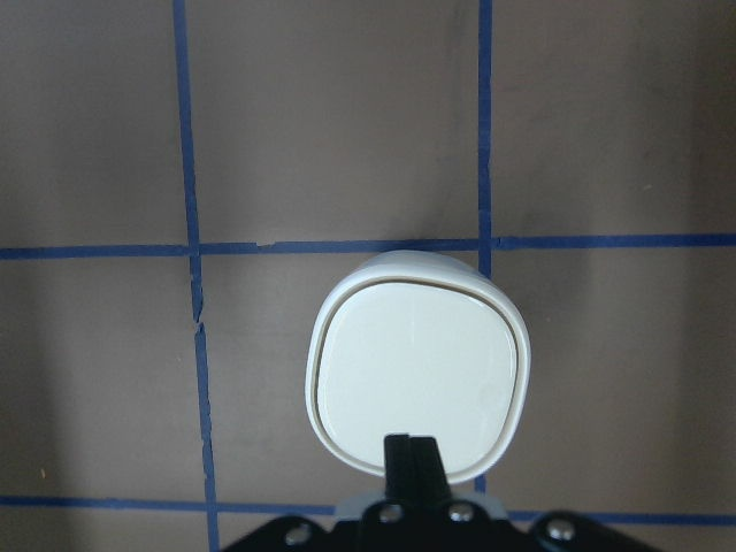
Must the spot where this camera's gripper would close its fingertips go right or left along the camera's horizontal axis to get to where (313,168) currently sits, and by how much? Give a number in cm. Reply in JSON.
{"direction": "left", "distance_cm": 6.1}

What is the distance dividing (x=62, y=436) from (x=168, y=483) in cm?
10.9

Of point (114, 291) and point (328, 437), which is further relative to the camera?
point (114, 291)

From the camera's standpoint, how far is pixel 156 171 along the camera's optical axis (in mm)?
443

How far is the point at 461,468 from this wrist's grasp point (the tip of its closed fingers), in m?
0.178

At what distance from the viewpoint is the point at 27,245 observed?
1.523 feet

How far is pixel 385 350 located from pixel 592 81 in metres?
0.269

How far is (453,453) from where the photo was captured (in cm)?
32.0

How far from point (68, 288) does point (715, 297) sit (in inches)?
21.52

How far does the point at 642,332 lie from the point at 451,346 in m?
0.218

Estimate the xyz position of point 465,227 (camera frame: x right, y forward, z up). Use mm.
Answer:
(73, 433, 37)

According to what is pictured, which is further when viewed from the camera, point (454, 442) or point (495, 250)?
point (495, 250)

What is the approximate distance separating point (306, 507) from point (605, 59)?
1.493 feet

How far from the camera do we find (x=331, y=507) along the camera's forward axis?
19.11 inches

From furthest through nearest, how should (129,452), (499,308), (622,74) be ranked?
(129,452) > (622,74) > (499,308)

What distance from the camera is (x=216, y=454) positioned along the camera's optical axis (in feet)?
1.593

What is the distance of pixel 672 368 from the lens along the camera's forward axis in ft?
1.439

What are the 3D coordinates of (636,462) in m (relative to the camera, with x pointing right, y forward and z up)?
(0.224, 0.454, -0.163)

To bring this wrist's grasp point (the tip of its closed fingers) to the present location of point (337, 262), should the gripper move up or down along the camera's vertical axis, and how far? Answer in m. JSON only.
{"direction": "up", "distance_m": 0.068}

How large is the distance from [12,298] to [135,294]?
11.7 centimetres

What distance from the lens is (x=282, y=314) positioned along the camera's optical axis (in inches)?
18.01

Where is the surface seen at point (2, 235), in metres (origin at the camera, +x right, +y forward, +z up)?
(-0.327, 0.464, 0.033)

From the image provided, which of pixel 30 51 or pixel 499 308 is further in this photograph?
pixel 30 51

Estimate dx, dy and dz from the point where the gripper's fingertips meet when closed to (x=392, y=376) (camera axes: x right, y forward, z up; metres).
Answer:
(0.000, 0.153, -0.001)

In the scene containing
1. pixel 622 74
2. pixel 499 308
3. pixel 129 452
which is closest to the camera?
pixel 499 308

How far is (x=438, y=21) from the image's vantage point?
16.07 inches

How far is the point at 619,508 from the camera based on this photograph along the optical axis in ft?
1.517
